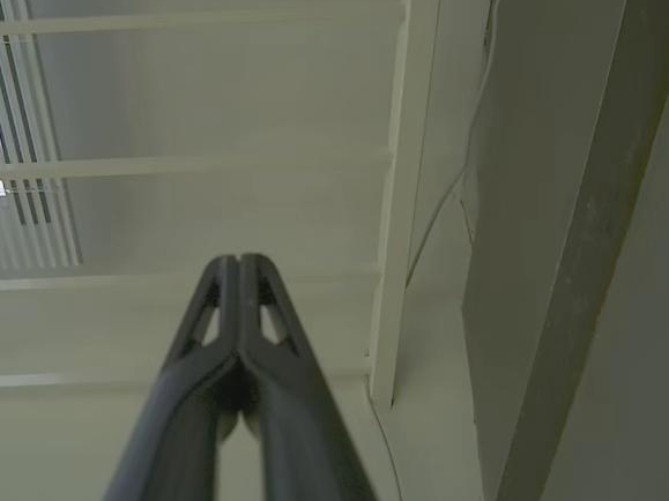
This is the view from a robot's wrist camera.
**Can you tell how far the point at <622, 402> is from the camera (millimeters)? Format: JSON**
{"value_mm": 801}

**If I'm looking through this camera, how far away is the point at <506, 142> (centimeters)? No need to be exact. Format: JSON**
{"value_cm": 88}

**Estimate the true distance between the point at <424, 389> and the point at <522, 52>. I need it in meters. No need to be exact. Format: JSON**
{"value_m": 0.58}

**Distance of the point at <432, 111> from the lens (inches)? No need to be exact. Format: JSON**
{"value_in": 38}

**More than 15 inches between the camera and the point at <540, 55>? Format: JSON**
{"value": true}

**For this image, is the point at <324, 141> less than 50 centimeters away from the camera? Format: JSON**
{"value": false}

